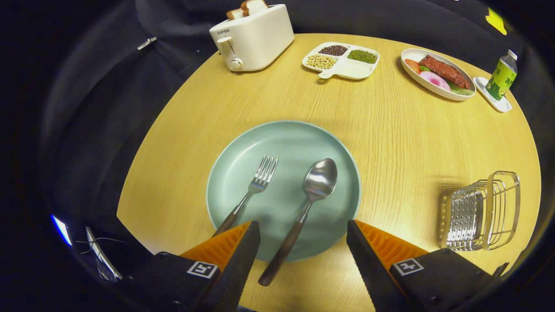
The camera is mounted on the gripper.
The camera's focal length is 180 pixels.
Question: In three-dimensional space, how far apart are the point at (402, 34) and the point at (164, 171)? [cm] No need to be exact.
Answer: I'd say 80 cm.

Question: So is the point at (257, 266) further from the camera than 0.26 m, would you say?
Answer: No.

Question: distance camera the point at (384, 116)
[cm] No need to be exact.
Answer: Maybe 25 cm.

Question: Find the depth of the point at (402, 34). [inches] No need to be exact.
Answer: Around 14 in.

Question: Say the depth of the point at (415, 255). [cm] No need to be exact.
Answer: Roughly 7 cm from the viewpoint.

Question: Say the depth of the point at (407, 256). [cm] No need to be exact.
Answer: It's 7 cm away.

